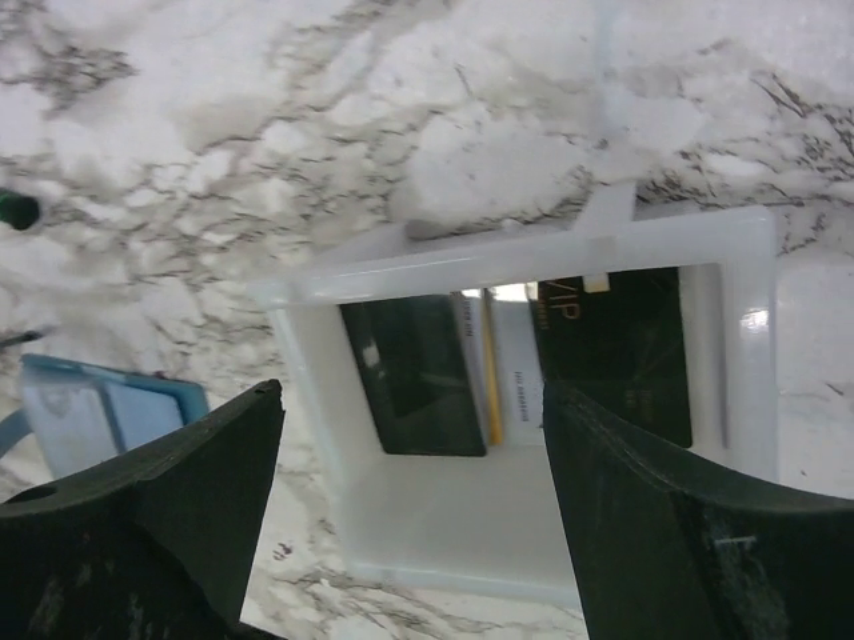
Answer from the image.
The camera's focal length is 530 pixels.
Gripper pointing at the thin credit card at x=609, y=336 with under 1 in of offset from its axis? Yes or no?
No
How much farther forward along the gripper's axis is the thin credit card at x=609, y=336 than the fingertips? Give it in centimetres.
4.3
